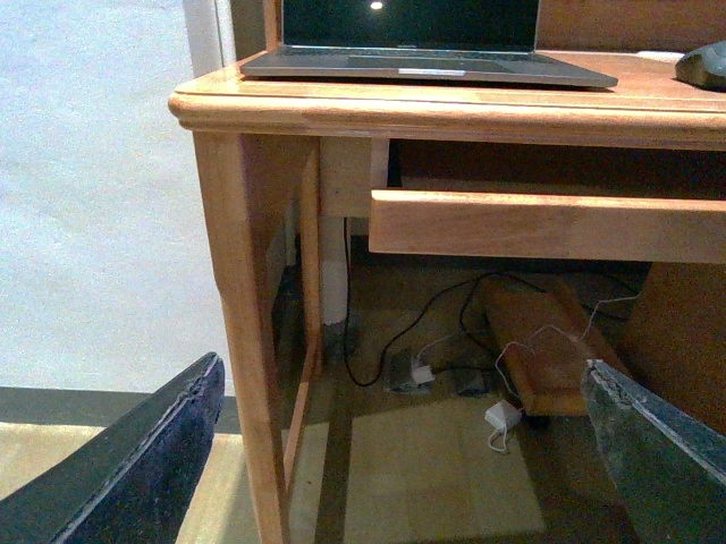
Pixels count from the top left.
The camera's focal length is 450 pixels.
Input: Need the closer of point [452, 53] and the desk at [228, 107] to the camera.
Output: The desk at [228, 107]
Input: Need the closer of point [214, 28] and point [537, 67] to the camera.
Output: Point [537, 67]
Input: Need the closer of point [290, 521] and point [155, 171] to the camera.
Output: Point [155, 171]
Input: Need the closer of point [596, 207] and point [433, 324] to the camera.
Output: Point [596, 207]
